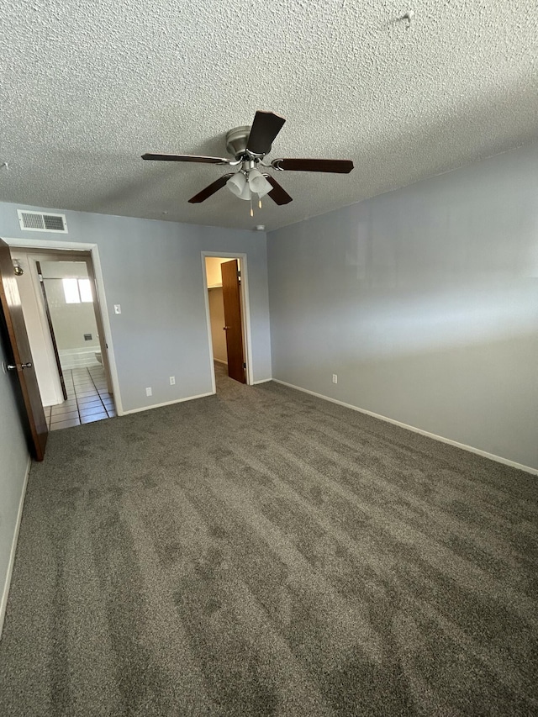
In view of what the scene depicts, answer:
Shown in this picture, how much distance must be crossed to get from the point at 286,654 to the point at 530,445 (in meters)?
2.34

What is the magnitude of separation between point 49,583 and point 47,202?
3.20 metres

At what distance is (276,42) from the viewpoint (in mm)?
1160

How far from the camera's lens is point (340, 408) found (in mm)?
3750

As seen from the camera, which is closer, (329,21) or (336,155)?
(329,21)

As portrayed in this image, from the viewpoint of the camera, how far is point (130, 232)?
3516mm

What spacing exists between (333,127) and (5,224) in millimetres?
3203

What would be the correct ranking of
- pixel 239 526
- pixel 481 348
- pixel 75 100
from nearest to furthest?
pixel 75 100
pixel 239 526
pixel 481 348

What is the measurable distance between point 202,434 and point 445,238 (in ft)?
9.99

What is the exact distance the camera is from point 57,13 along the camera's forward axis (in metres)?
1.00

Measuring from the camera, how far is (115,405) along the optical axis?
3.91 metres

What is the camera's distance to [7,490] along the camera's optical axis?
183 centimetres

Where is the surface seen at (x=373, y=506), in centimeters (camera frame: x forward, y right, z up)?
(202, 74, -104)

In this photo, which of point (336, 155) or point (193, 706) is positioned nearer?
point (193, 706)

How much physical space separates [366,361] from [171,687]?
10.00ft

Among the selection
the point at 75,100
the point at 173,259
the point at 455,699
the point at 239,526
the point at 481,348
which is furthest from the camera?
the point at 173,259

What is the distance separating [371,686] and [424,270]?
9.40 ft

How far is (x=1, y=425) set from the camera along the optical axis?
6.52 ft

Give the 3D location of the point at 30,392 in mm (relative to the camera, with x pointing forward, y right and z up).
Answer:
(2791, -2314, -335)

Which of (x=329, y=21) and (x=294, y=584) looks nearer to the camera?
(x=329, y=21)

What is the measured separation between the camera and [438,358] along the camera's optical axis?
274 cm

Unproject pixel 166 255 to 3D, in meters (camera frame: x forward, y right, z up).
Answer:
(3.79, -1.35, 1.35)

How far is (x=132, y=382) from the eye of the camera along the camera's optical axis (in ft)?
12.4
